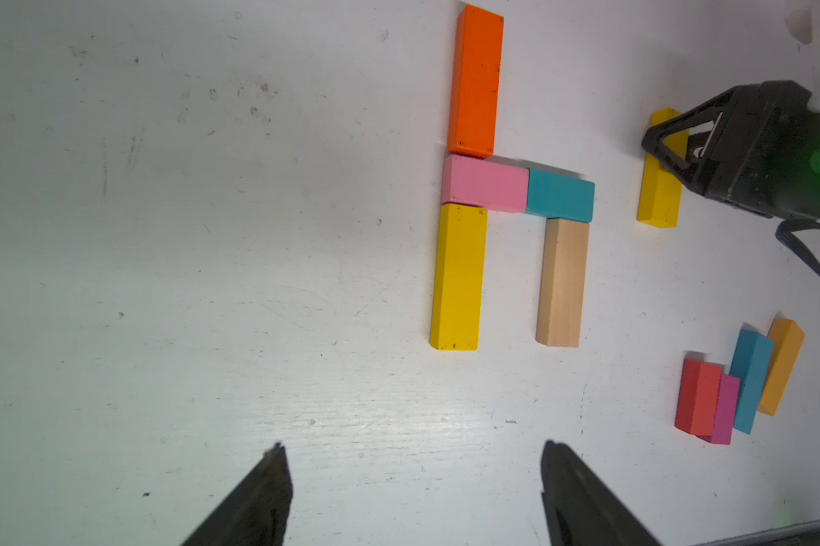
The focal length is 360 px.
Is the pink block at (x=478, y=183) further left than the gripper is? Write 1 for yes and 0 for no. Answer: 0
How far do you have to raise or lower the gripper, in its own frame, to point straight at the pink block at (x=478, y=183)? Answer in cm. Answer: The up/down offset of the pink block at (x=478, y=183) from the tool axis, in the gripper's frame, is 2.6 cm up.
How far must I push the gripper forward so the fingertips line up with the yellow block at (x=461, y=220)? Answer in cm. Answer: The remaining forward travel before the fingers are even with the yellow block at (x=461, y=220) is 15.5 cm.
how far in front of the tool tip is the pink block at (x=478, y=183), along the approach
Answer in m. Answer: The approach-axis offset between the TCP and the pink block at (x=478, y=183) is 0.167 m.
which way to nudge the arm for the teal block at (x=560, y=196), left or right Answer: Relative to the end effector, the teal block at (x=560, y=196) falls on the right.
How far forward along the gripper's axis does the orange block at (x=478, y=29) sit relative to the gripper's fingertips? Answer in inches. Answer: The remaining forward travel before the fingers are even with the orange block at (x=478, y=29) is 8.2 in.
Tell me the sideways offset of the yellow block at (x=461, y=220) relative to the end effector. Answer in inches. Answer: The off-center distance of the yellow block at (x=461, y=220) from the gripper centerline is 1.0 in right.
